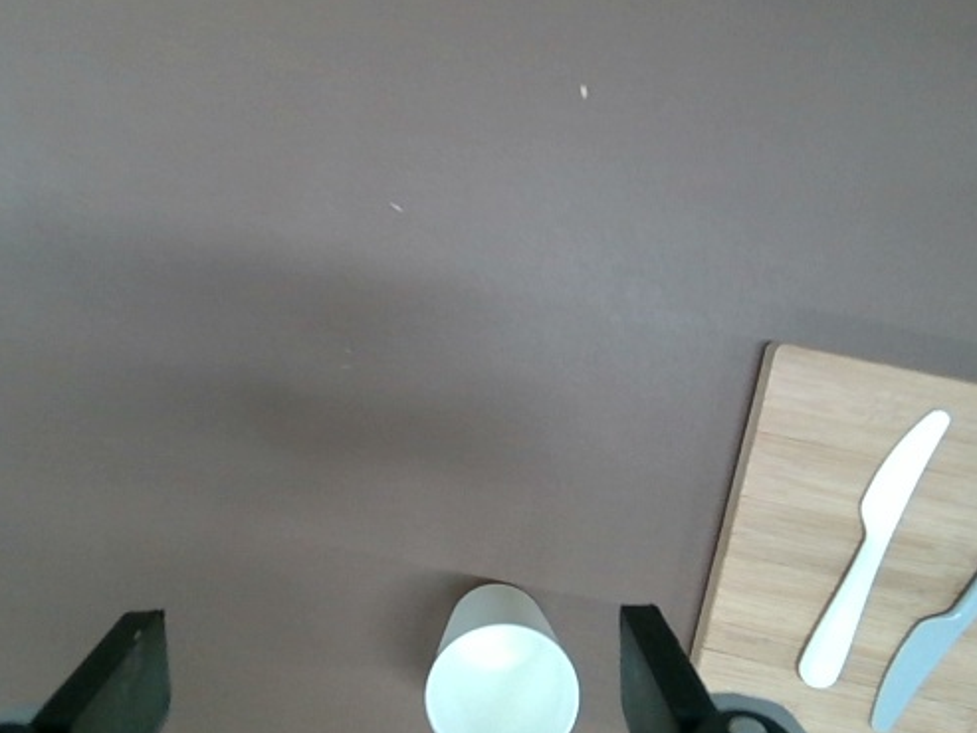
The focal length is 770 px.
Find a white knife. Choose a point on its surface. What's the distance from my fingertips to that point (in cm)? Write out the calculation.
Where the fingertips would meet: pixel (393, 619), depth ~ 16.4 cm
White knife: pixel (874, 545), depth ~ 43.3 cm
Ahead = object depth - fingertip depth = 43.3 - 16.4 = 26.9 cm
Right of the fingertips ~ 25.6 cm
Down from the fingertips ~ 5.7 cm
Total distance = sqrt(ahead**2 + right**2 + down**2) = sqrt(26.9**2 + 25.6**2 + 5.7**2) = 37.6 cm
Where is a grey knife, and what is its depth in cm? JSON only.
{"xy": [976, 603], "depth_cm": 43.2}
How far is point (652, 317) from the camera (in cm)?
44.7
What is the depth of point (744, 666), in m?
0.443
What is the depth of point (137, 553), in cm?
46.6
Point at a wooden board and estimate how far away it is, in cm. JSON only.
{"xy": [819, 456], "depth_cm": 43.3}
